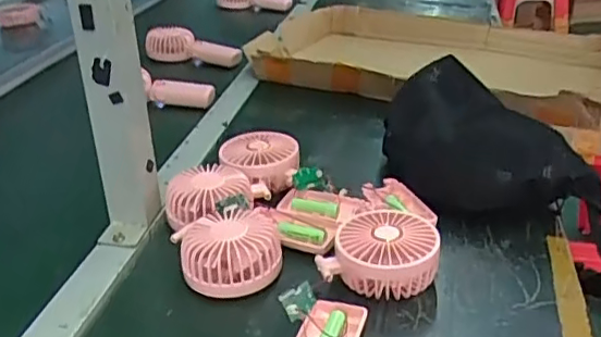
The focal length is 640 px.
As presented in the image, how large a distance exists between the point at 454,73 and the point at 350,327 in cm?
38.0

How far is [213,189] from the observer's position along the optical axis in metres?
0.65

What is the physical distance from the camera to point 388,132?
77.1 centimetres

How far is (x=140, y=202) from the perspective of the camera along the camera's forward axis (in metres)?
0.65

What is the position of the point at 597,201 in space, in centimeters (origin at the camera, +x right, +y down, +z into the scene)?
(27.8, 3.1, 59.8)

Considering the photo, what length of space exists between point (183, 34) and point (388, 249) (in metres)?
0.78

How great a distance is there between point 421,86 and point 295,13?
55.6 cm

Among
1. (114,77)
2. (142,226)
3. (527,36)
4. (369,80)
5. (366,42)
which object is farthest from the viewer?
(366,42)

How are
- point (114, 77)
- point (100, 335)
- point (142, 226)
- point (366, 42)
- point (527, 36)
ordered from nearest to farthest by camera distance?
point (100, 335) → point (114, 77) → point (142, 226) → point (527, 36) → point (366, 42)

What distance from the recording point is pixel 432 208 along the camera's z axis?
655mm

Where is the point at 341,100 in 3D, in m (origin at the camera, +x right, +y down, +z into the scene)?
(0.063, -0.105, 0.985)

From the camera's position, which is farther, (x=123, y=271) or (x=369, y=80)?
(x=369, y=80)

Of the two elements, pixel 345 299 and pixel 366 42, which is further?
pixel 366 42

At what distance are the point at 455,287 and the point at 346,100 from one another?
0.47 meters

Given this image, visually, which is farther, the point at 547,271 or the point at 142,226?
the point at 142,226

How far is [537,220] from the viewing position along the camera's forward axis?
637 mm

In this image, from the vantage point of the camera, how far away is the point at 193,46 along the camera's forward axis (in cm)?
119.0

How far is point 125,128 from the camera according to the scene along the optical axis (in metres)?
0.61

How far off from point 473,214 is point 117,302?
35.1 cm

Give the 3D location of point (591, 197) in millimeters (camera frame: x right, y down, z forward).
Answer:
(272, 27, 595)

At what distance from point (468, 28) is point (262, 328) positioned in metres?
0.85

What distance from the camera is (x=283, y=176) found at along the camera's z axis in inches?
27.38

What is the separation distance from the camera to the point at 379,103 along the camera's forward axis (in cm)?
94.7
